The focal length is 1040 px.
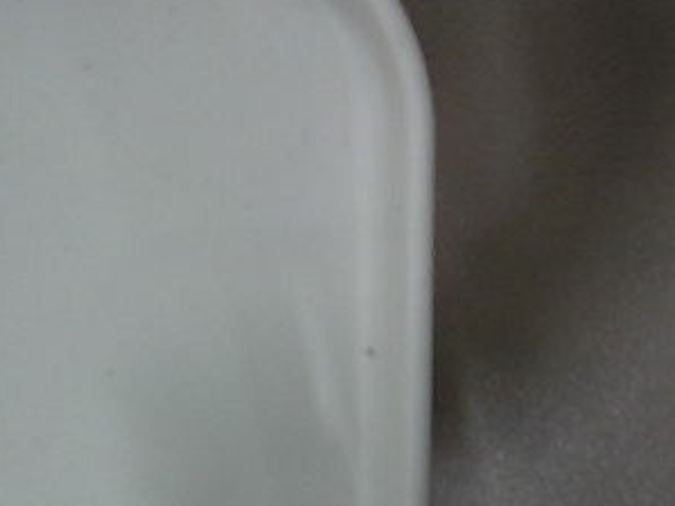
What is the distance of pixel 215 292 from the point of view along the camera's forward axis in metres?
0.153

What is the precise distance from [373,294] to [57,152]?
0.163 feet

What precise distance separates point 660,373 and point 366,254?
0.054 meters

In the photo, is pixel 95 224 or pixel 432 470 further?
pixel 432 470

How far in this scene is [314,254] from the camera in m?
0.152

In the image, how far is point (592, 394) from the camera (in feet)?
0.563

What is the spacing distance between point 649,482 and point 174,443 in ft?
0.255

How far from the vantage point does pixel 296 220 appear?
150mm

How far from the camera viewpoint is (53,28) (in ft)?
0.461

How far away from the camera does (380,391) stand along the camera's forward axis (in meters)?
0.159

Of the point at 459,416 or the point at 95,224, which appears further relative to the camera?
the point at 459,416

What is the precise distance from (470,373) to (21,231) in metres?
0.073

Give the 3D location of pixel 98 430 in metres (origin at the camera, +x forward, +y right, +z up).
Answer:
(0.161, -0.036, -0.027)

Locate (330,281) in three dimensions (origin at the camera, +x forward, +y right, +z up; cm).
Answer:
(15.3, -0.1, -0.4)

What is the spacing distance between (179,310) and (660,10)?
8.3cm

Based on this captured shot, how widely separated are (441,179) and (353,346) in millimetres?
28

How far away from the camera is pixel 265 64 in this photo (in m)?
0.144

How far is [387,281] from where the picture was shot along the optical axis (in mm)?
154

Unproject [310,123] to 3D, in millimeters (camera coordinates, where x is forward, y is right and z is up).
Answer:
(146, -4, 18)

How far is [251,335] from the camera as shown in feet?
0.510
